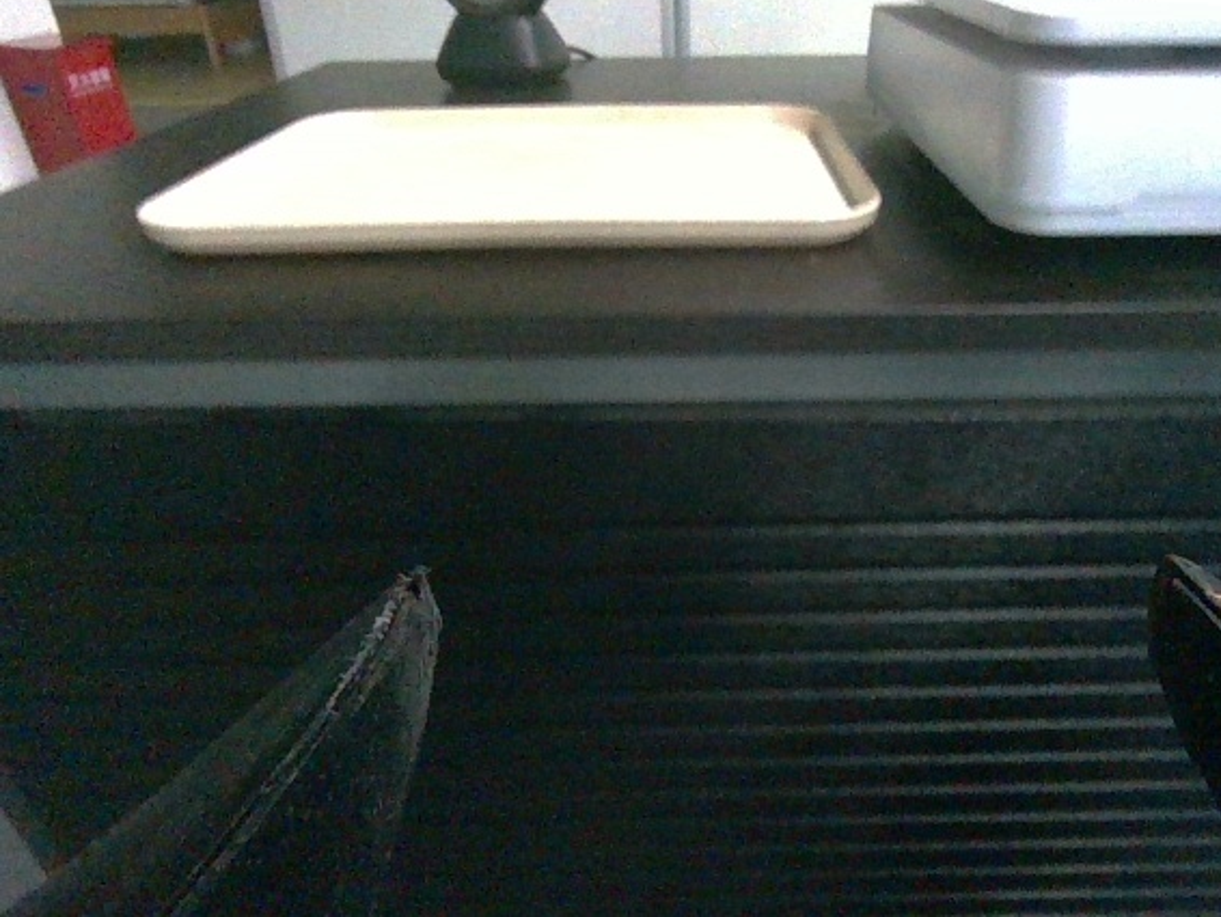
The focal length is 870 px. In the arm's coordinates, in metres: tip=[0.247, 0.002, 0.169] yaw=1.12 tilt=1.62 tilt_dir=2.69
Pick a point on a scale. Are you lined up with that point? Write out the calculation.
Scale: pixel (1090, 98)
Going straight down, the gripper lands at: (772, 876)
Gap right in the picture ≈ 0.114 m
Gap up in the picture ≈ 0.219 m
Picture right, in the arm's axes = (cos(yaw), sin(yaw)) = (cos(1.12), sin(1.12)) = (0.436, 0.900)
Picture up, in the arm's axes = (-sin(yaw), cos(yaw)) = (-0.900, 0.436)
Move = gap right · picture right + gap up · picture up = 0.114 · (0.436, 0.900) + 0.219 · (-0.900, 0.436) = (-0.147, 0.198) m
Goal = tip + move = (0.247, 0.002) + (-0.147, 0.198) = (0.100, 0.200) m
Distance to move = √((-0.147)² + 0.198²) = 0.247 m
Lined up (within 0.02 m)? 0.247 ≥ 0.02, so no
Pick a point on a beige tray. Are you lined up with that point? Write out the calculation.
Beige tray: pixel (756, 156)
Going straight down, the gripper lands at: (772, 876)
Gap right in the picture ≈ 0.017 m
Gap up in the picture ≈ 0.403 m
Picture right, in the arm's axes = (cos(yaw), sin(yaw)) = (cos(1.12), sin(1.12)) = (0.436, 0.900)
Picture up, in the arm's axes = (-sin(yaw), cos(yaw)) = (-0.900, 0.436)
Move = gap right · picture right + gap up · picture up = 0.017 · (0.436, 0.900) + 0.403 · (-0.900, 0.436) = (-0.355, 0.191) m
Goal = tip + move = (0.247, 0.002) + (-0.355, 0.191) = (-0.108, 0.193) m
Distance to move = √((-0.355)² + 0.191²) = 0.403 m
Lined up (within 0.02 m)? 0.403 ≥ 0.02, so no
